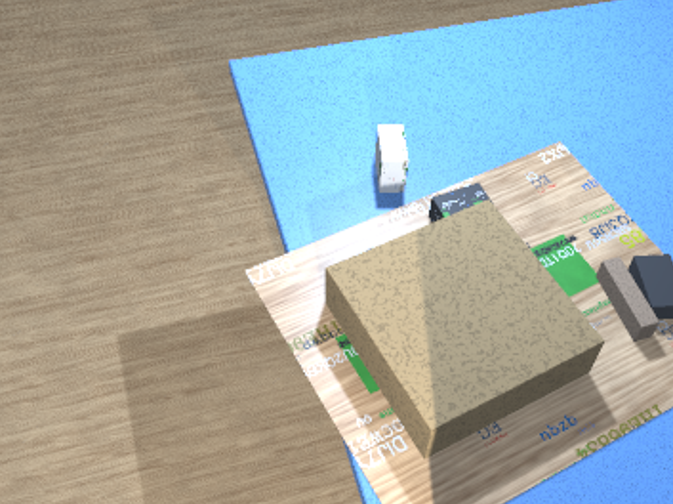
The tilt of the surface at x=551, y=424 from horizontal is 0°.
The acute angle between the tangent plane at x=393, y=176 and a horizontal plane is 90°.
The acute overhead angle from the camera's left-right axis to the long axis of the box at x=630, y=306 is 73°.
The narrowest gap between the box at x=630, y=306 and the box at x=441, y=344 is 7.8 cm.
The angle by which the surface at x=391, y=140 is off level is 1°.
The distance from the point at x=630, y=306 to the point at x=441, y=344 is 26.4 cm.
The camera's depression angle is 53°.
